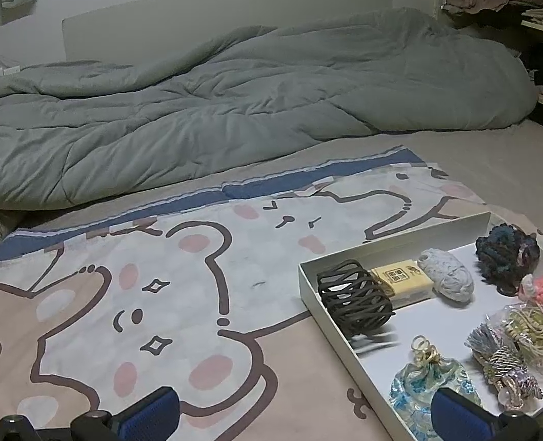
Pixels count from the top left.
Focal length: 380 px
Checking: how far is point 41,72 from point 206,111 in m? About 0.541 meters.
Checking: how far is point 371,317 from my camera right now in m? Looks like 0.351 meters.
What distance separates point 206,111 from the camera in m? Close to 0.837 meters.
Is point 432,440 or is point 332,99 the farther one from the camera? Point 332,99 is the farther one.
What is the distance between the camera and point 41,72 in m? I'd say 0.886 meters.
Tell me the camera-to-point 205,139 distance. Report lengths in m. It's 0.794 meters away.
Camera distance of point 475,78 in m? Somewhere near 1.011 meters.
